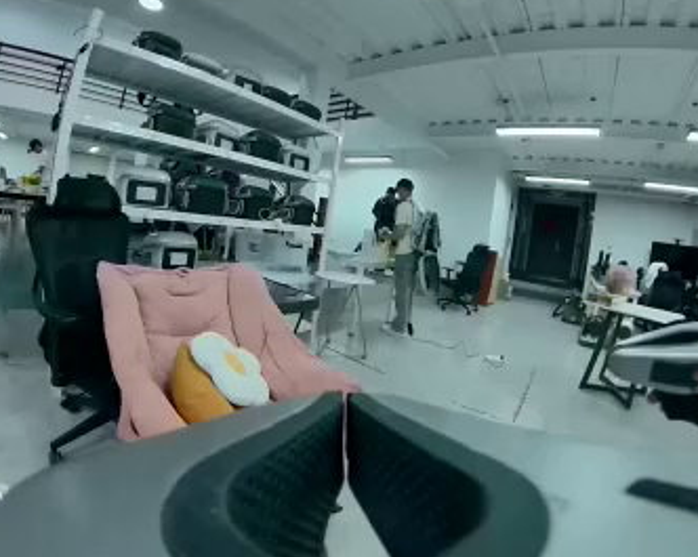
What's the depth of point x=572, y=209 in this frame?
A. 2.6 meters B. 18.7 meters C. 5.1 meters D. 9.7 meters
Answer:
C
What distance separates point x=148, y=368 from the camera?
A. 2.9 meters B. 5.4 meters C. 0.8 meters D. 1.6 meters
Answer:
C
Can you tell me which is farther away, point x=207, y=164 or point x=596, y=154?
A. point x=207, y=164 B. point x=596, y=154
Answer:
B
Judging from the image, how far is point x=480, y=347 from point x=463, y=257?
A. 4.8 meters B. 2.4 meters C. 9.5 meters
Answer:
B
